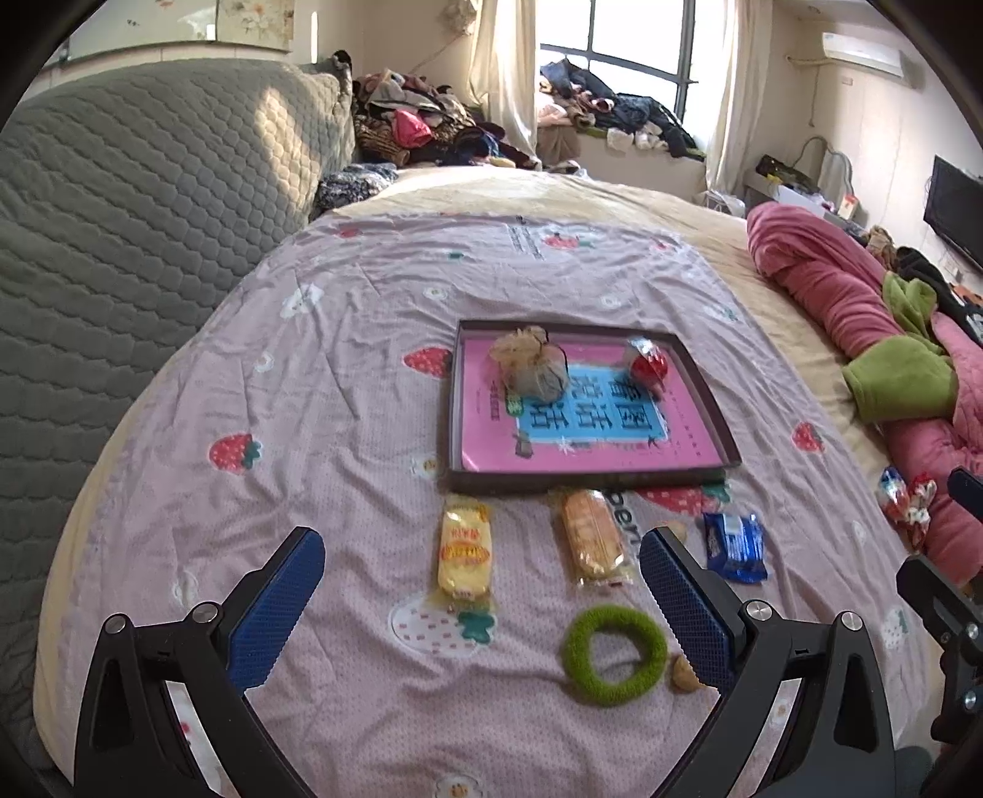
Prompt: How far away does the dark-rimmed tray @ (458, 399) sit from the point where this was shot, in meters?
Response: about 0.396 m

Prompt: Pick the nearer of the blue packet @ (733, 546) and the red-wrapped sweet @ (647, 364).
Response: the blue packet

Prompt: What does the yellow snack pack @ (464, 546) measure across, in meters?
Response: about 0.042 m

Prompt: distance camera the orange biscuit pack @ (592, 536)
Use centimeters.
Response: about 28.6 cm

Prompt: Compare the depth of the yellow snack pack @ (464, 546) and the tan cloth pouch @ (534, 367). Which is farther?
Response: the tan cloth pouch

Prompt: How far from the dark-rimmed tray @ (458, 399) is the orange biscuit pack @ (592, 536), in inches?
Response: about 7.7 in

